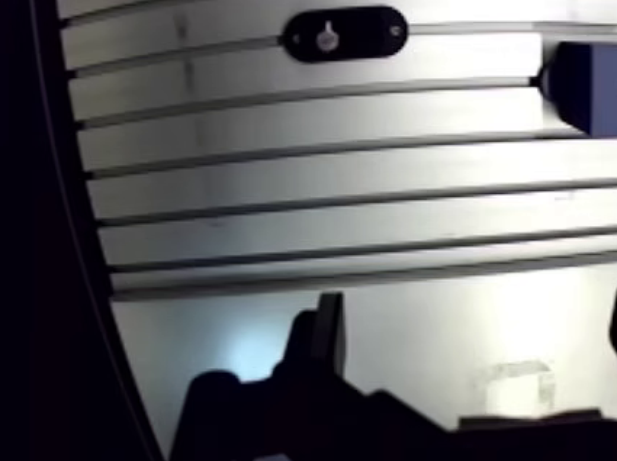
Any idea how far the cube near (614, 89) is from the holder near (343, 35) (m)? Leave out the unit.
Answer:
0.226
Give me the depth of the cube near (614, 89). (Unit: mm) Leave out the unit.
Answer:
409
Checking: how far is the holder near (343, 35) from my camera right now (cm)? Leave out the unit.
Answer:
44.0
